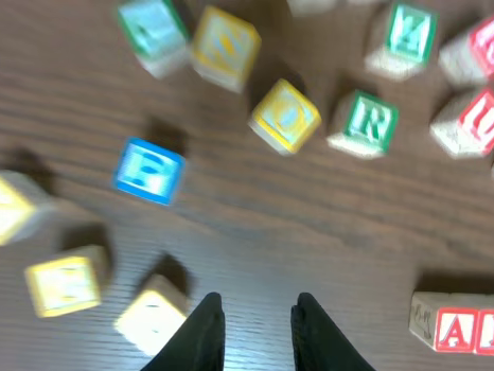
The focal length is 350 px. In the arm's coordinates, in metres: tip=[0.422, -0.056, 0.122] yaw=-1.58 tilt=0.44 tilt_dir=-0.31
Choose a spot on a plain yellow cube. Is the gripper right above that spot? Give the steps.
Plain yellow cube: at (151, 321)
Spot straight below the gripper: (225, 233)
Offset right in the image ≈ -0.045 m
Offset up in the image ≈ -0.046 m
Image right, in the arm's axes = (cos(yaw), sin(yaw)) = (cos(-1.58), sin(-1.58)) = (-0.009, -1.000)
Image up, in the arm's axes = (-sin(yaw), cos(yaw)) = (1.000, -0.009)
Move = offset right × image right + offset up × image up = -0.045 × (-0.009, -1.000) + (-0.046) × (1.000, -0.009) = (-0.046, 0.045) m
Goal = tip + move = (0.422, -0.056) + (-0.046, 0.045) = (0.376, -0.011) m
Distance to move = √((-0.046)² + 0.045²) = 0.064 m
Lined up (within 0.02 m)? 0.064 ≥ 0.02, so no
